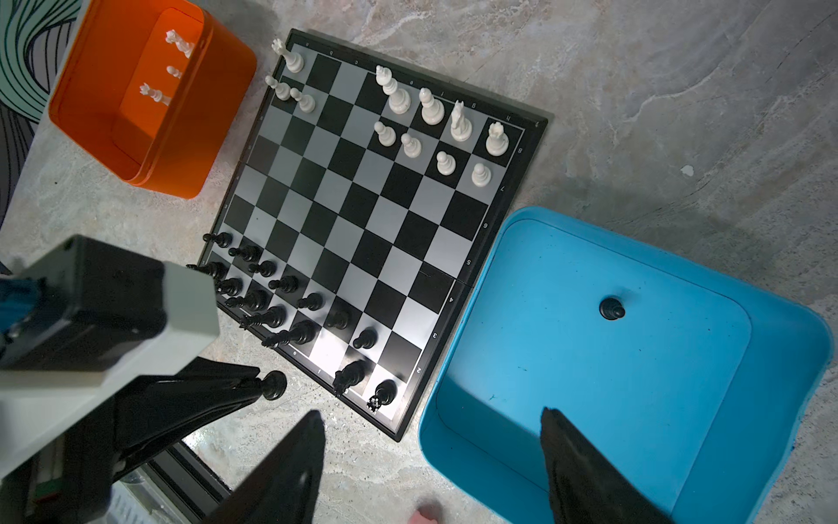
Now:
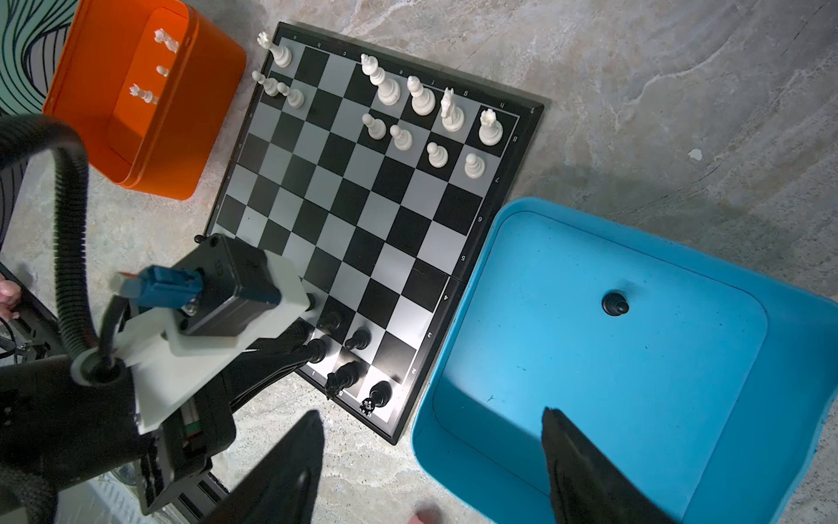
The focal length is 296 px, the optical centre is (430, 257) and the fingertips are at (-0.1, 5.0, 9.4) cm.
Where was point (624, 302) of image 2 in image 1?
[621, 307]
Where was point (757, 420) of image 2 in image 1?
[740, 419]
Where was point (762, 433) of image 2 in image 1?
[745, 431]
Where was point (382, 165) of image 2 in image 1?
[391, 171]
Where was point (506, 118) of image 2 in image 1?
[512, 131]
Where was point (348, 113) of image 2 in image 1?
[359, 120]
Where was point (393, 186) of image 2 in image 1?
[402, 191]
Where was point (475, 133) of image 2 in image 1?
[483, 144]
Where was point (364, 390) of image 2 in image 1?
[370, 388]
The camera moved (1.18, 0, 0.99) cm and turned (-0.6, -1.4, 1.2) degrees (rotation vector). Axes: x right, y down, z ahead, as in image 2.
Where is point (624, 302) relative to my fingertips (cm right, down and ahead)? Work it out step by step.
In image 1: (621, 307)
Lens distortion: small
Corrected for the turn = (621, 307) rotated by (0.6, 1.4, -1.2) degrees = (632, 300)
Shift in x = 632 − 624 = 8 px, too small to triangulate
Depth ≈ 20.4 cm
Right of the camera ≈ 13.4 cm
Down from the camera ≈ 2.9 cm
Offset = (right, down, depth) − fingertips = (13.4, 2.9, 20.4) − (-0.1, 5.0, 9.4) = (13.5, -2.1, 11.0) cm
Between the fingers? no
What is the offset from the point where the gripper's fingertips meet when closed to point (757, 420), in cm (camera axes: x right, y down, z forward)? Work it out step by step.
In image 1: (740, 419)
Lens distortion: small
Corrected for the turn = (740, 419) rotated by (0.6, 1.4, -1.2) degrees = (757, 413)
Shift in y = 413 − 420 = -7 px, too small to triangulate
Depth ≈ 17.4 cm
Right of the camera ≈ 19.3 cm
Down from the camera ≈ 9.1 cm
Offset = (right, down, depth) − fingertips = (19.3, 9.1, 17.4) − (-0.1, 5.0, 9.4) = (19.4, 4.1, 8.0) cm
Between the fingers? no
